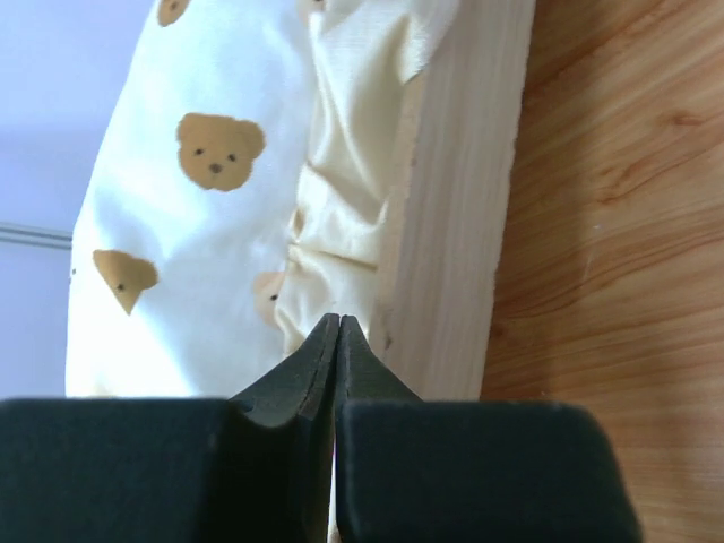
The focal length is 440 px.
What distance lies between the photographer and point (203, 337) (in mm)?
206

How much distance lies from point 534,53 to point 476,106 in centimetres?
14.5

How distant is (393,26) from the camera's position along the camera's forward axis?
0.525 feet

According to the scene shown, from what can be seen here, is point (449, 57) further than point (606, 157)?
No

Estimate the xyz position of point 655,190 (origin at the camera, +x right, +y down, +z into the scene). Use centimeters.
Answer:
(13.8, -3.6, 20.3)

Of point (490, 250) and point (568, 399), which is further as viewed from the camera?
point (568, 399)

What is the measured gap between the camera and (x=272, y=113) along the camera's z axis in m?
0.214

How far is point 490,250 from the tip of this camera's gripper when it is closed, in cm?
7.2

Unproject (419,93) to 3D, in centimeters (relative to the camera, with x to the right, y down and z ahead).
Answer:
(2.1, -6.1, 15.1)

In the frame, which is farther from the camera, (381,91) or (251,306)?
(251,306)

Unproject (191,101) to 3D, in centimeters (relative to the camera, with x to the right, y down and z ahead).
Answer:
(-8.3, -8.4, 21.8)

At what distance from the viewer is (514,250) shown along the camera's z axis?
0.268 metres

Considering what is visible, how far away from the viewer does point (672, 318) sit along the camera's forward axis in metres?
0.190

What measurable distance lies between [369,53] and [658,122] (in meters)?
0.144

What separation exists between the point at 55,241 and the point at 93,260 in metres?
0.852

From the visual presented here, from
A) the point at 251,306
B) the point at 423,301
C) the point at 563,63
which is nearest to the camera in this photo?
the point at 423,301

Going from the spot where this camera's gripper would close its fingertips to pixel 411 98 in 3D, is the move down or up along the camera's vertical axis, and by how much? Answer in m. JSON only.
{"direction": "up", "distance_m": 0.079}

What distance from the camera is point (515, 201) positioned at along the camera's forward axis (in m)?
0.272

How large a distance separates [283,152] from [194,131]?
0.151 feet

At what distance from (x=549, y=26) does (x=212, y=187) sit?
0.224m

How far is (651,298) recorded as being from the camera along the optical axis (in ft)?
0.650

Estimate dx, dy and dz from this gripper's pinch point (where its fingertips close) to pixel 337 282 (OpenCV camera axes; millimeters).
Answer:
(-2, -14, 29)

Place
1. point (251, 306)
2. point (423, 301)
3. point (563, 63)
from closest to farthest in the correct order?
point (423, 301)
point (251, 306)
point (563, 63)

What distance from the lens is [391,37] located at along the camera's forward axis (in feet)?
0.528

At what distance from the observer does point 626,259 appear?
8.28 inches

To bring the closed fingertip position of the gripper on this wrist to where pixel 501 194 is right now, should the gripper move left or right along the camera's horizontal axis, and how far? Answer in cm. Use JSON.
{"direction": "right", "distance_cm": 6.5}

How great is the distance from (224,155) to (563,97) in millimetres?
193
